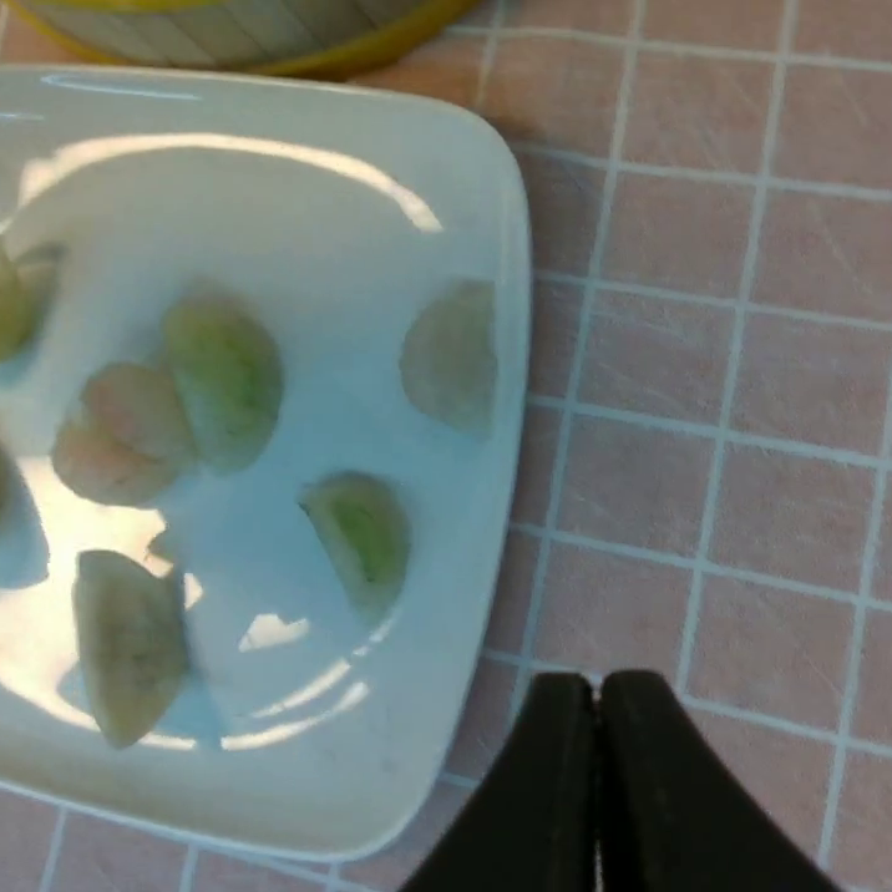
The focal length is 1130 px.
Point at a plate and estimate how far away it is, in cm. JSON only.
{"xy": [324, 196], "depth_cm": 38.0}
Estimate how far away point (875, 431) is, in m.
0.34
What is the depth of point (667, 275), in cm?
35.8
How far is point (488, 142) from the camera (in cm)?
35.0
